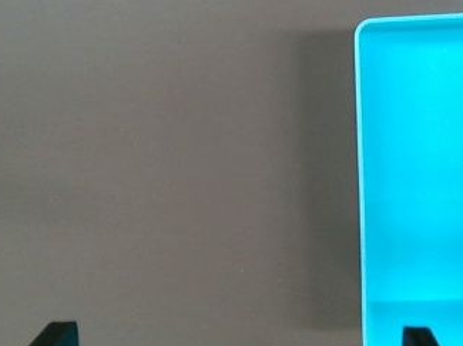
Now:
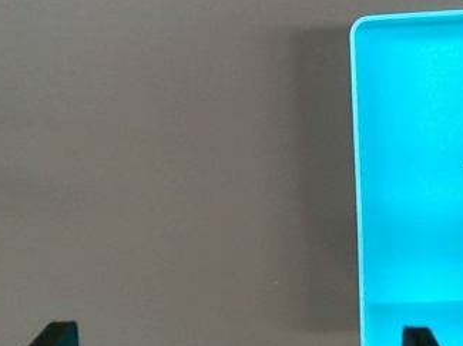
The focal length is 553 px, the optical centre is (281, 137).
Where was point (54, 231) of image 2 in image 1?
[62, 228]
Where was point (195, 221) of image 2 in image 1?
[201, 219]
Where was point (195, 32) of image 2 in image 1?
[203, 34]
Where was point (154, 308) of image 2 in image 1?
[159, 305]
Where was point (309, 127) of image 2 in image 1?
[313, 128]
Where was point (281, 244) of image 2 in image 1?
[284, 242]
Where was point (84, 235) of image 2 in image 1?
[91, 233]
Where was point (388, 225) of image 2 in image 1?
[389, 225]
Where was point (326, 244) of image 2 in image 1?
[329, 242]
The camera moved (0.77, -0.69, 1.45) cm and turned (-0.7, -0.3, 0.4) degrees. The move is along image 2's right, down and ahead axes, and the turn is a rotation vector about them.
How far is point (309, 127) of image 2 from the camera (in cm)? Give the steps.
Match in image 1: (313, 128)
Lens distortion: small
Corrected for the turn = (313, 128) rotated by (0.7, 0.3, -0.4) degrees = (316, 121)
Shift in x = 316 - 309 = 7 px, too small to triangulate
Depth ≈ 56.4 cm
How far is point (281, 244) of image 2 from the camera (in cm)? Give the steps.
Match in image 1: (284, 242)
Lens distortion: small
Corrected for the turn = (284, 242) rotated by (0.7, 0.3, -0.4) degrees = (288, 235)
Shift in y = 235 - 244 = -9 px, too small to triangulate
Depth ≈ 59.3 cm
